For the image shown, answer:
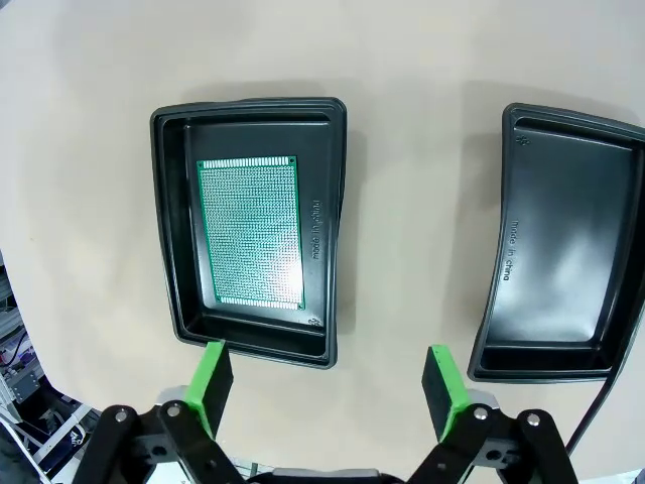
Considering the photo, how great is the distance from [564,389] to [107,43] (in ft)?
1.691

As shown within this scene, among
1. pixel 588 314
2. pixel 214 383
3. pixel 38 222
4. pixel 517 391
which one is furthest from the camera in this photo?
pixel 38 222

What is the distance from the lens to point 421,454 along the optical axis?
1.037 feet

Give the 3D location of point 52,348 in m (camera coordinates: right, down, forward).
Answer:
(-0.395, 0.142, 0.411)

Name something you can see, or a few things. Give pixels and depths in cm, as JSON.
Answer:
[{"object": "thin flat green circuit board", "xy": [250, 232], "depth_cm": 27.2}]

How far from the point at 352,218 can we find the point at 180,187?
133 mm

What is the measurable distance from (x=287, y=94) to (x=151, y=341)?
27.8 centimetres

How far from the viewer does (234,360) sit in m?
0.323

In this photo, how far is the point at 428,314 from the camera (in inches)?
10.36

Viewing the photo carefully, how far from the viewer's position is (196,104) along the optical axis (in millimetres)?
218

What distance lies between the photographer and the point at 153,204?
285 mm

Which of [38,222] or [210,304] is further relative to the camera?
[38,222]

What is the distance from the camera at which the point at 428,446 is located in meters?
0.310

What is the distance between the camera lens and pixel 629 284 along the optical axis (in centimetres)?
20.2

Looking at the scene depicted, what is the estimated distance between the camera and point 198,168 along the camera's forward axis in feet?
0.864

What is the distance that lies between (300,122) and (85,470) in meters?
0.227

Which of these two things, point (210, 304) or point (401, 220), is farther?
point (210, 304)

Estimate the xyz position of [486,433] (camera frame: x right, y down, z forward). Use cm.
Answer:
(4.5, 4.9, 8.3)
